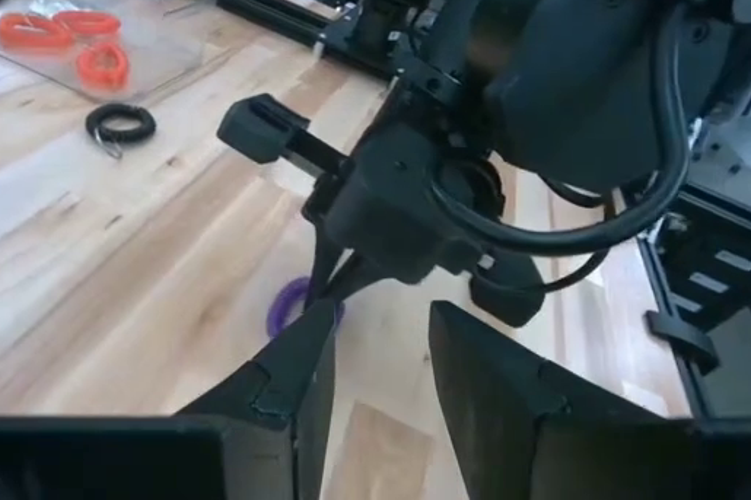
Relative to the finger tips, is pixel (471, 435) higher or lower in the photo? lower
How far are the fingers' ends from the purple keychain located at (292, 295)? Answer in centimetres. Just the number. 20.1
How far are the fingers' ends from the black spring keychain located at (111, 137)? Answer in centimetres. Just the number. 32.4
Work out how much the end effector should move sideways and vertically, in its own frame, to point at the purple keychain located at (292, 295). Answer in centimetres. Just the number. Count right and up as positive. -4.3, -8.1
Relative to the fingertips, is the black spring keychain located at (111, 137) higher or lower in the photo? higher
